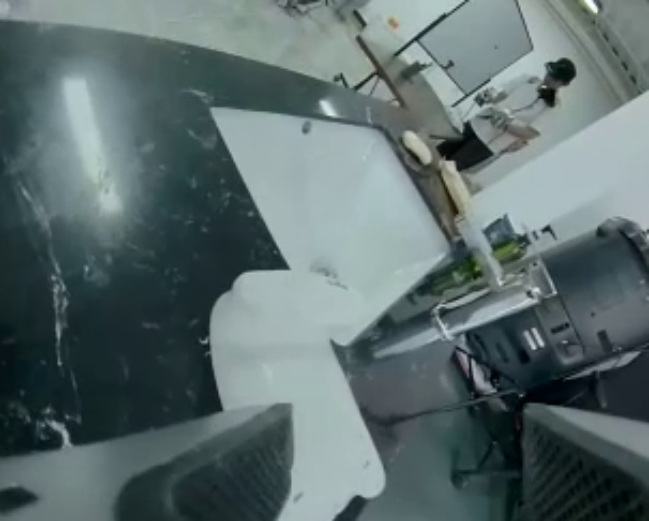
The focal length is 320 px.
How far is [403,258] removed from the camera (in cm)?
50.7

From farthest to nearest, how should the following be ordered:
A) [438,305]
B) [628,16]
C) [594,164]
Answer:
[628,16] → [594,164] → [438,305]

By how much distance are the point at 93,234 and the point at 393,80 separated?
5.100ft

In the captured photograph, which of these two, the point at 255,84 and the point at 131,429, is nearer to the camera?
the point at 131,429

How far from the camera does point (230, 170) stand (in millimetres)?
315

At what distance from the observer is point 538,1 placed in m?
3.149

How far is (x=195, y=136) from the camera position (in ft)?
0.990

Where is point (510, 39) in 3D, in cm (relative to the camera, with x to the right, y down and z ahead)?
(176.5, -223.7, 249.1)

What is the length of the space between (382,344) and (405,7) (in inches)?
227.16

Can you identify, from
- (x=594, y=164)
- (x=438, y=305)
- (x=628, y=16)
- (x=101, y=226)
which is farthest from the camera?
(x=628, y=16)

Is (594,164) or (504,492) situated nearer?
(594,164)

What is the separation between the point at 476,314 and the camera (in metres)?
0.406

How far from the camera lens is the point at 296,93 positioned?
1.531ft

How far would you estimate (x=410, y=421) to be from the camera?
1.109 ft

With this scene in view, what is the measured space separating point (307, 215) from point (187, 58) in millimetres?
229

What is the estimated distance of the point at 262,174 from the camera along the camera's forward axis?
1.158 feet

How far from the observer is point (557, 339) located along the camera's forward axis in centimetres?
119.7

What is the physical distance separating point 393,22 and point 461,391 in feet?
17.638

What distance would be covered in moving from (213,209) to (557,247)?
154.7 cm

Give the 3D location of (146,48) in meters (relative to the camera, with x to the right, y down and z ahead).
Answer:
(-0.197, -0.218, 0.297)

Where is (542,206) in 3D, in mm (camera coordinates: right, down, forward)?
(845, -211, 1072)

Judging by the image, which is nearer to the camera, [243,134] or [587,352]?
[243,134]

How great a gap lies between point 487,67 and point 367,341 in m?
3.695
